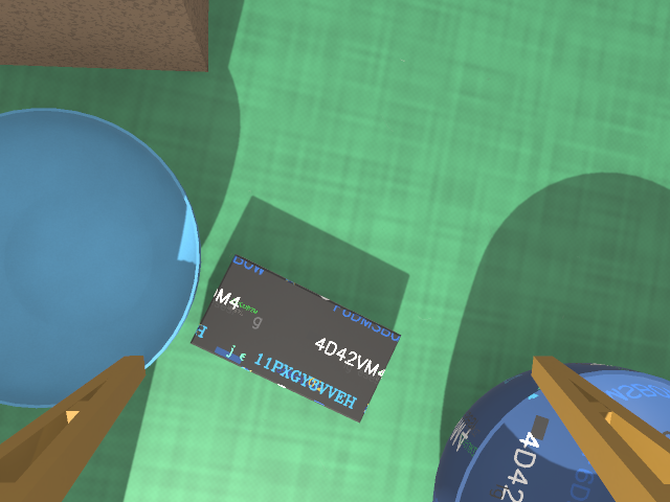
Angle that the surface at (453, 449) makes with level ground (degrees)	82 degrees
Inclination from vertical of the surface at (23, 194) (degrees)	63 degrees
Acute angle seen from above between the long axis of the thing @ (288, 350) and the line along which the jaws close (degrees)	26 degrees
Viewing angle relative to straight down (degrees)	6 degrees
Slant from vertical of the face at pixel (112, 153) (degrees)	45 degrees
